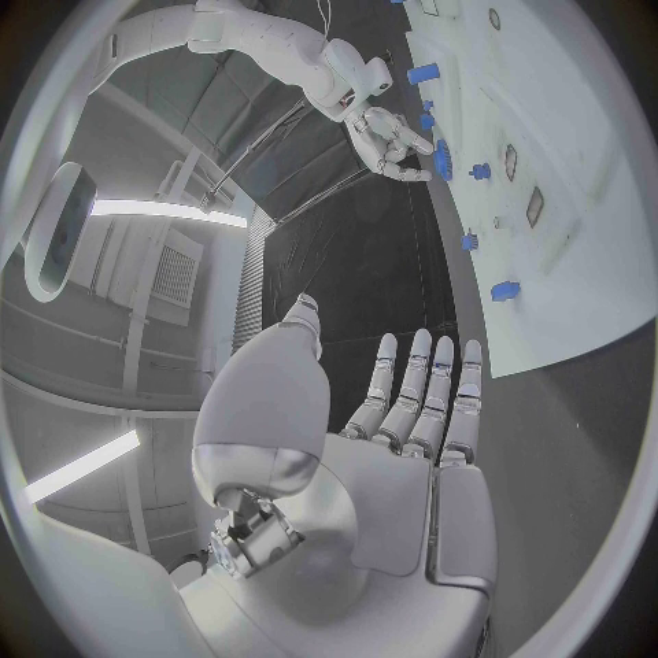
Question: Which is the far one, point (x=337, y=174) or point (x=336, y=392)?
Answer: Point (x=337, y=174).

Question: how far away is point (x=183, y=240) from the camera in this shot
Answer: Approximately 1.87 m.

Question: Point (x=336, y=392) and point (x=339, y=230): distance?
Answer: Approximately 0.82 m.

